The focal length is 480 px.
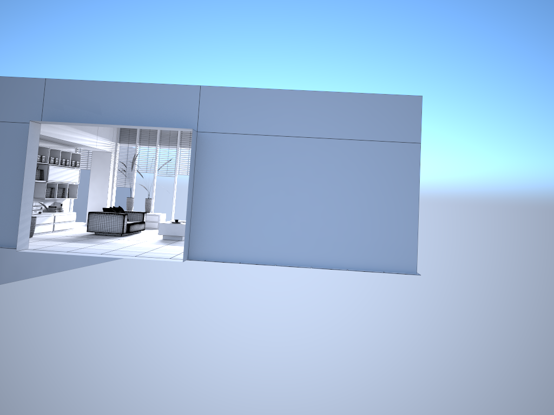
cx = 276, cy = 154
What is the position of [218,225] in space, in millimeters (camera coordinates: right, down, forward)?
(-1007, 1222, 8255)

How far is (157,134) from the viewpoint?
48.4 ft

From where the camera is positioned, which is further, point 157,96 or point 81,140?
point 81,140

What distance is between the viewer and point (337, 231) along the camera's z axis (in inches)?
321

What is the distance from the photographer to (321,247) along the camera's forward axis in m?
8.14

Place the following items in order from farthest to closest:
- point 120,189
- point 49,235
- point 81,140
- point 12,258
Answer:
point 120,189, point 12,258, point 81,140, point 49,235

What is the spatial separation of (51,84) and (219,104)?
3081 mm

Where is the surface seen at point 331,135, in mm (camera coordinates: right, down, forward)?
(957, -325, 8306)

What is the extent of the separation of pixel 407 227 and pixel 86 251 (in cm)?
561

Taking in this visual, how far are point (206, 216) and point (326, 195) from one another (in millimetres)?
2111

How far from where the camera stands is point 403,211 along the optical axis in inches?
320

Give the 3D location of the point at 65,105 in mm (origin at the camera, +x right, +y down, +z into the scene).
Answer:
(-3797, -880, 8569)

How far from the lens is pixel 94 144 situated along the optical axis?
43.5 feet

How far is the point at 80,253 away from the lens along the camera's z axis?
8166 mm

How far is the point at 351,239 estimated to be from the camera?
8125 millimetres

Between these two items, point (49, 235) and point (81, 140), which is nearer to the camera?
point (49, 235)

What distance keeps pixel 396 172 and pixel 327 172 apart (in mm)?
1185

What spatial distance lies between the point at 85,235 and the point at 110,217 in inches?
27.1

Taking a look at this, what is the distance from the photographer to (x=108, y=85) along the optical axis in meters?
8.57

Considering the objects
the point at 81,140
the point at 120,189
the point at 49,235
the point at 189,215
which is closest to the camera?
the point at 189,215

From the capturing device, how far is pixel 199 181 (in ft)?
27.4

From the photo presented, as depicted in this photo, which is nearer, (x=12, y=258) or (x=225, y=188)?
(x=225, y=188)

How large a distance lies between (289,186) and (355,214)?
123cm
